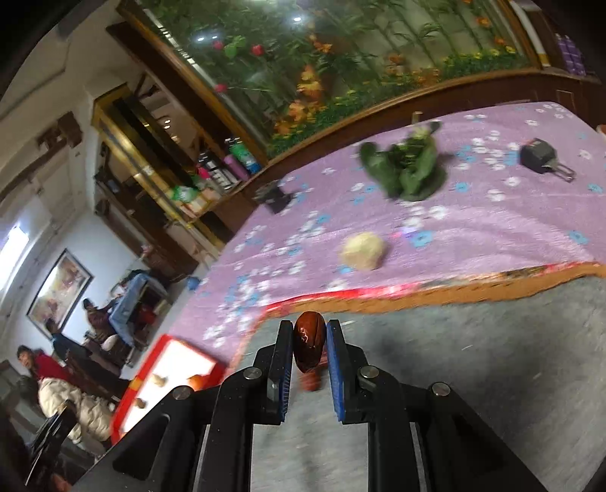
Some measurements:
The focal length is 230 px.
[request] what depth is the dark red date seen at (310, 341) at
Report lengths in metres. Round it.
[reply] 0.11 m
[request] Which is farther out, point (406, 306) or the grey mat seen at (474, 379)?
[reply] point (406, 306)
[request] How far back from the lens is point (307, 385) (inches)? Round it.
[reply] 7 in
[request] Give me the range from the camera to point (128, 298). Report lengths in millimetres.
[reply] 2864 mm
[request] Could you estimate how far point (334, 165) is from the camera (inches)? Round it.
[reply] 21 in
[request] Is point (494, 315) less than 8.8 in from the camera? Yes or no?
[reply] yes
